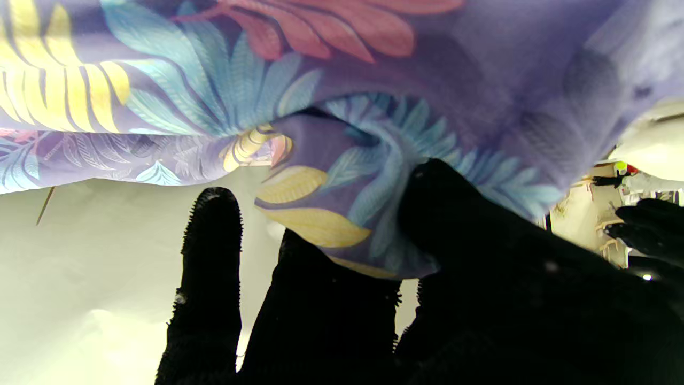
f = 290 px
Prompt: How far away does the spot at (45,274) sit from the point where this was shot?
[A] 15in [B] 9in
Response: A

Prompt: Tell me the distance from the viewpoint to the spot at (16,258).
[A] 14in [B] 8in
Response: A

Prompt: distance from camera to the spot at (173,216)?
[A] 4in [B] 12in [C] 7in [D] 20in
Response: D

Prompt: The spot at (22,276) is how far from the camera?
[A] 45in [B] 25in [C] 14in
Response: C

Prompt: How much distance separates the camera from the spot at (14,361)?
[A] 6in [B] 14in
Response: B

Prompt: i need the depth for the spot at (79,208)
[A] 16in [B] 8in
Response: A

Prompt: Estimate the camera's range to the spot at (111,268).
[A] 17in [B] 31in
Response: A

